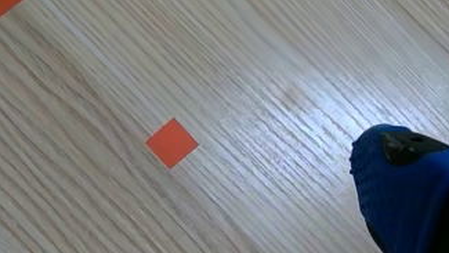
The real-world width of the small orange-red square located at 172,144 is close to 2 centimetres.
